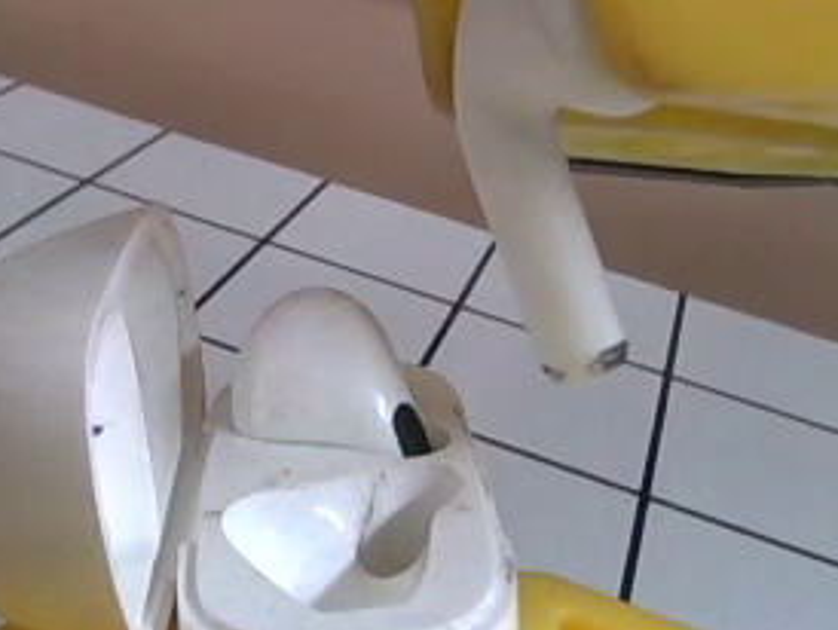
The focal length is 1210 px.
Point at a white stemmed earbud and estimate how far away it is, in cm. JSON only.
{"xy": [319, 377], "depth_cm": 8.6}
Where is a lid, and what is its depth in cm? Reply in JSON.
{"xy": [50, 389], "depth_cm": 6.4}
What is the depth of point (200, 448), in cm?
8.2
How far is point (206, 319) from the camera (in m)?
0.520
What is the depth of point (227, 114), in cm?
76.3
